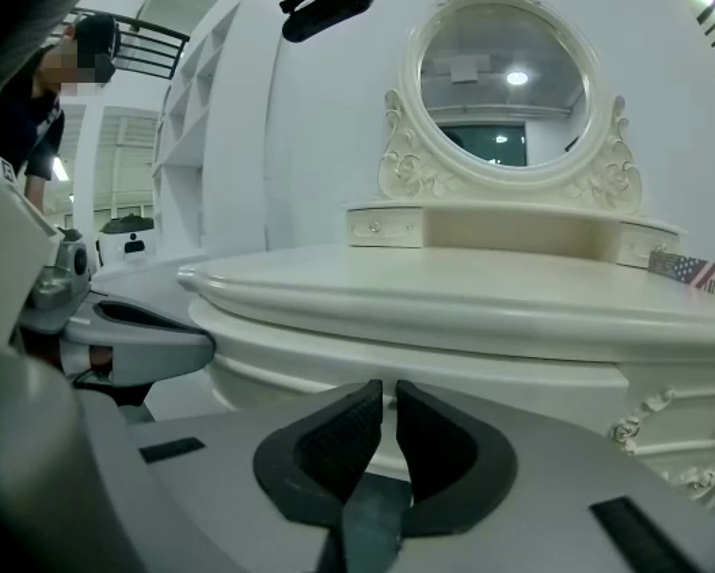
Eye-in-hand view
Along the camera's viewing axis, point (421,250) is 34.4 centimetres out.
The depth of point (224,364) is 15.2 centimetres.
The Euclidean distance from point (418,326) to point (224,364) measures 15.6 centimetres.
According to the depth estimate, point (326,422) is 6.8 centimetres from the camera.
